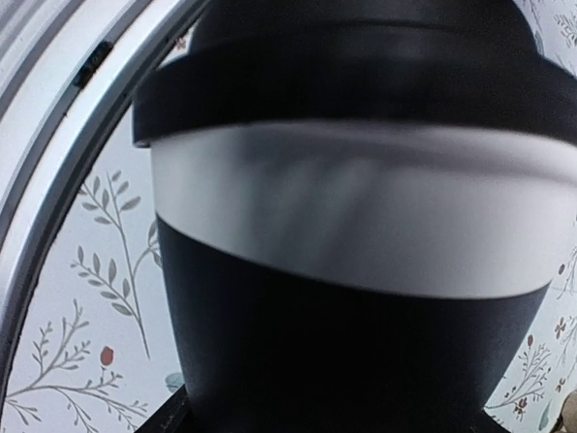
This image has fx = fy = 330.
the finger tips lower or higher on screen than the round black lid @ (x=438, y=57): lower
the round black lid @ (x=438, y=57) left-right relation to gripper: right
